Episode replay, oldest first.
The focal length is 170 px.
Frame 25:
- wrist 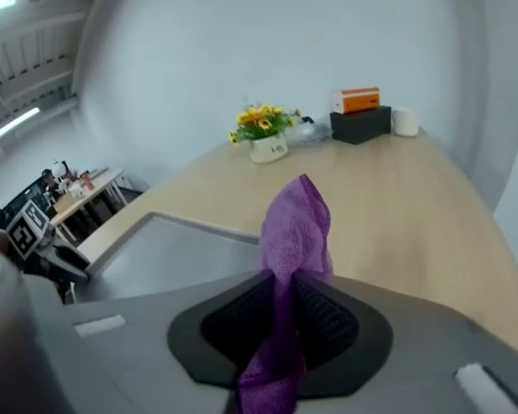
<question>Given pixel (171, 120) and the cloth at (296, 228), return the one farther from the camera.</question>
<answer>pixel (171, 120)</answer>
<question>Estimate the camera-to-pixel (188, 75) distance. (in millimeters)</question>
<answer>895</answer>
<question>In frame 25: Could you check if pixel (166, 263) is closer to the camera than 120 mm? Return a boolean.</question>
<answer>False</answer>
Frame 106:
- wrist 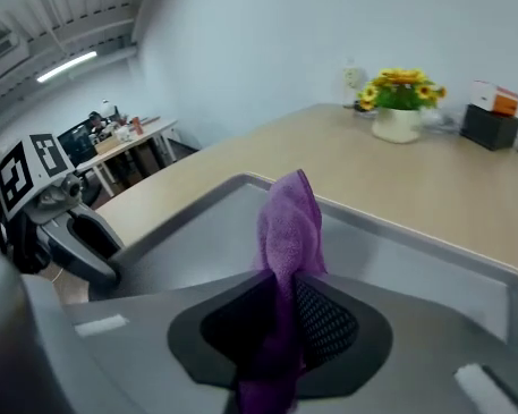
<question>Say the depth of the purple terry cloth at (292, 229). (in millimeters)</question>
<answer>111</answer>
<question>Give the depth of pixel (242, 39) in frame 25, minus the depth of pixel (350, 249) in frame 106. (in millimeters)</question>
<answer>468</answer>
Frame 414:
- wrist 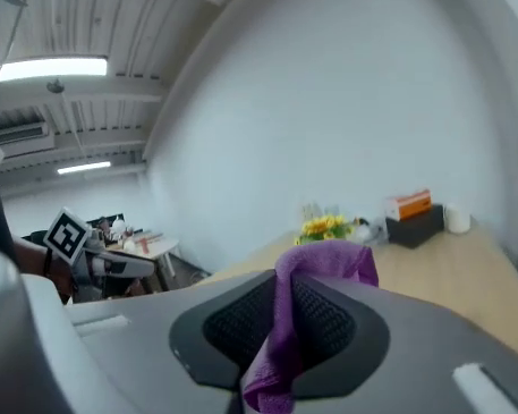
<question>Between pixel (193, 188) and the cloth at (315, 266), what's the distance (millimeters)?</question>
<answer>2156</answer>
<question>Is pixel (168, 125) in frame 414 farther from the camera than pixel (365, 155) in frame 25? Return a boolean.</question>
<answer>True</answer>
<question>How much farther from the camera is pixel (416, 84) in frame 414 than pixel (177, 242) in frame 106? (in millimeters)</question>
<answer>209</answer>
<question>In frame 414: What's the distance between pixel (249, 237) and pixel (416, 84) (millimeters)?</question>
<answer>1508</answer>
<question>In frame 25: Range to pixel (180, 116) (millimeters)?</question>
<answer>1155</answer>
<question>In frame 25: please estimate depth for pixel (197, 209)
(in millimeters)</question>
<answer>419</answer>
